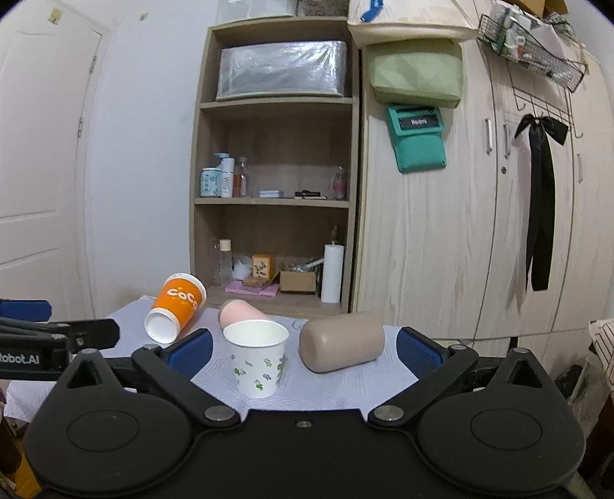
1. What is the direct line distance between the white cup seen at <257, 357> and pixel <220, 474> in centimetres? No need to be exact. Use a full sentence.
The segment joining the white cup seen at <257, 357> and pixel <220, 474> has a length of 26 centimetres.
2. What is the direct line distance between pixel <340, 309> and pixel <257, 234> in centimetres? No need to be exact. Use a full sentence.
The segment joining pixel <340, 309> and pixel <257, 234> has a length of 44 centimetres.
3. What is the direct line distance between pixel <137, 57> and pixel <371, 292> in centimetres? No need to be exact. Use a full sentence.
The segment joining pixel <137, 57> and pixel <371, 292> has a length of 155 centimetres.
